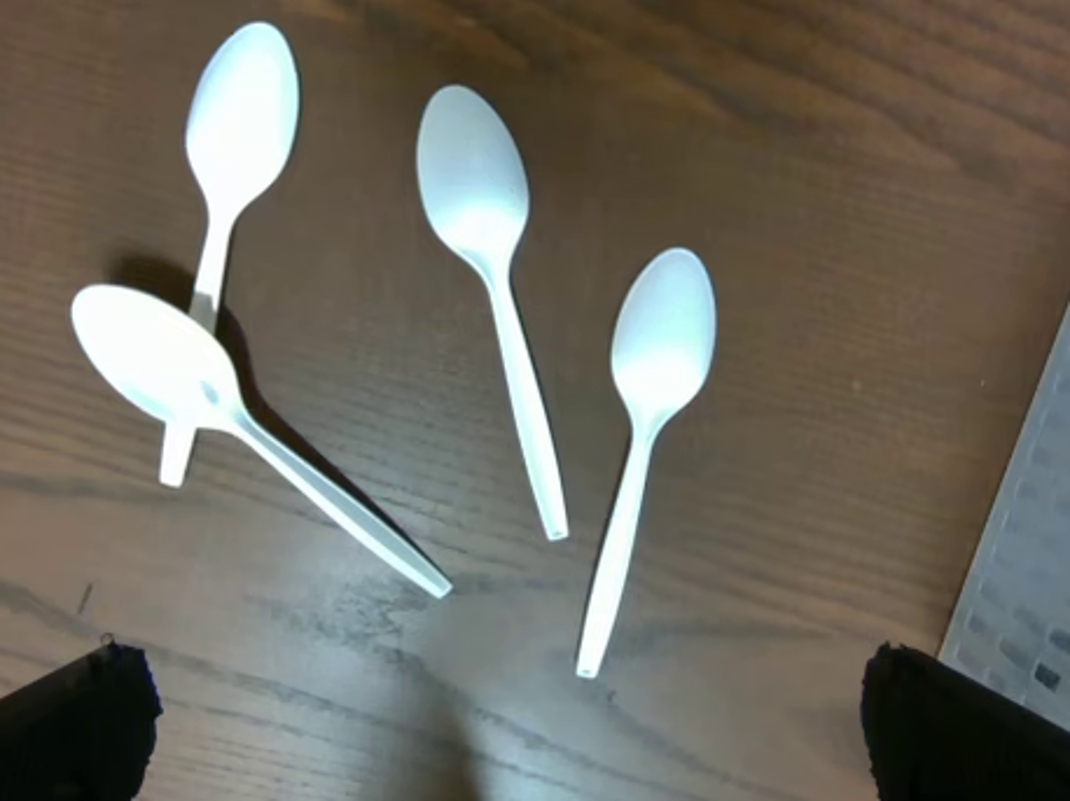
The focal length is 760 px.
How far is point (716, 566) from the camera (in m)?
0.297
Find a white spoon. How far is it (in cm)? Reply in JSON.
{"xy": [473, 176], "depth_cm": 26.5}
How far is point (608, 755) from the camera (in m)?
0.310
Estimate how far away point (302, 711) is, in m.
0.305
